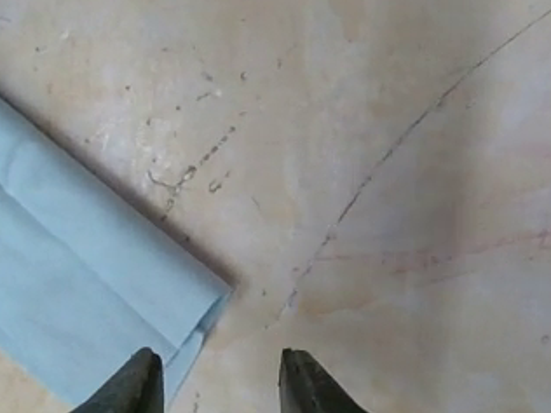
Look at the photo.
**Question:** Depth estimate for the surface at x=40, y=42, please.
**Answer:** 0.187 m

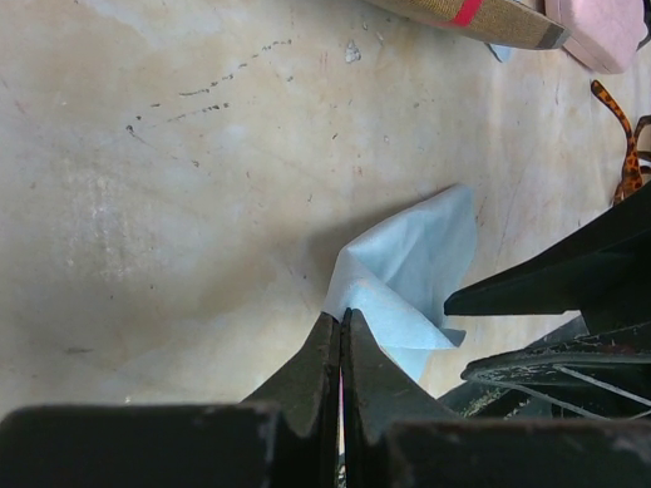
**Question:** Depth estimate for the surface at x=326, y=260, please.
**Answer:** 0.190 m

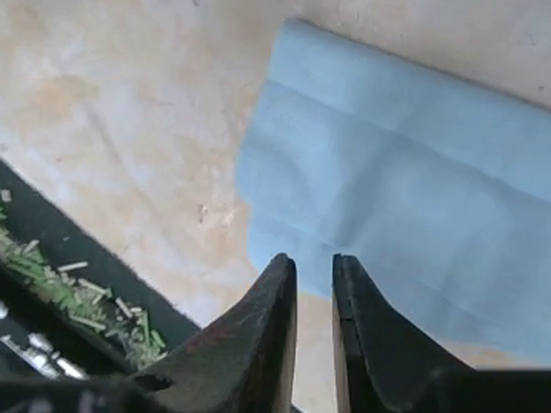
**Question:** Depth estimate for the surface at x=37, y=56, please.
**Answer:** 0.187 m

